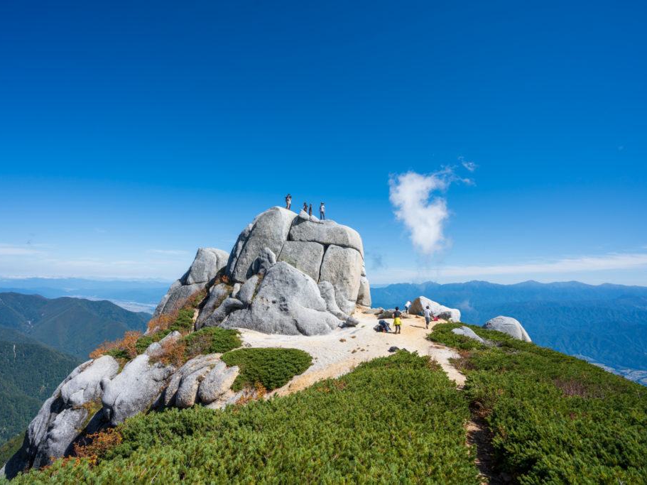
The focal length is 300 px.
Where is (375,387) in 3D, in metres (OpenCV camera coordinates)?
(2.25, 6.50, 13.33)

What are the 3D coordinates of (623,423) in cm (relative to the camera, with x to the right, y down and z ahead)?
(884, 542, 929)

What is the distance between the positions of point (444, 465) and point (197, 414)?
8.44 metres

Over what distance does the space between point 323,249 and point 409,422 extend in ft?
99.8

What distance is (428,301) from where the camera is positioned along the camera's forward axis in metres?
39.4

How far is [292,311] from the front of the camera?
29.3 m

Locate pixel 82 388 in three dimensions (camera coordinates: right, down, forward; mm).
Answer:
(-17438, 10656, 20559)

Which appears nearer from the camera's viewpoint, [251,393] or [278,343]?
[251,393]

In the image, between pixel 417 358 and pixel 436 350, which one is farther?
pixel 436 350

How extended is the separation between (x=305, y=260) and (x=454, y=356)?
855 inches

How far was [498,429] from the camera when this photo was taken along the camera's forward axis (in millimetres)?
10258

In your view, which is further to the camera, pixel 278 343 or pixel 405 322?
pixel 405 322

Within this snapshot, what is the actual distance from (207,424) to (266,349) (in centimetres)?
1052

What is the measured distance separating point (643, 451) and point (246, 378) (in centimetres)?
1606

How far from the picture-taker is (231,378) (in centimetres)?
1713

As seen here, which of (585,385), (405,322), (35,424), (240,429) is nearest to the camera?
(240,429)

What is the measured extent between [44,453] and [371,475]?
2410cm

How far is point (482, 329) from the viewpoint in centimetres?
3040

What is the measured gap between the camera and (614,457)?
7740 millimetres

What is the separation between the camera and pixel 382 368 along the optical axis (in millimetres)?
16602

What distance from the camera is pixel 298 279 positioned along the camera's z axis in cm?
3206

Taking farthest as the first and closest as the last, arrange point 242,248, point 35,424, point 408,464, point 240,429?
point 242,248 > point 35,424 > point 240,429 > point 408,464

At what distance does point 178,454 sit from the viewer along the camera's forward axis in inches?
303
